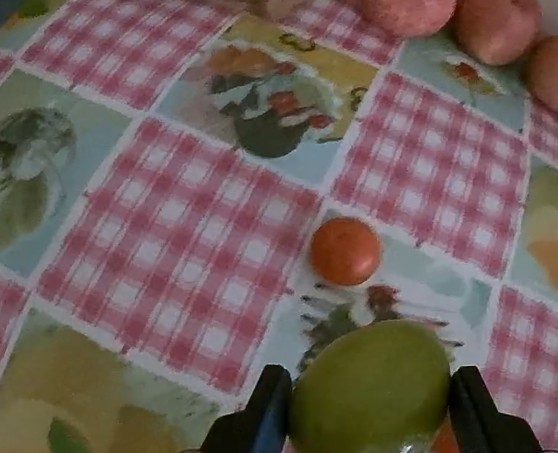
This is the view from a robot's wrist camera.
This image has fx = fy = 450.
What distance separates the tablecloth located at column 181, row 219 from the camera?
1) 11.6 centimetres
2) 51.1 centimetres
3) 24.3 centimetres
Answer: 3)
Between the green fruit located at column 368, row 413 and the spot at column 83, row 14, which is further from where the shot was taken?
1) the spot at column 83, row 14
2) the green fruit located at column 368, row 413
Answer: 1)
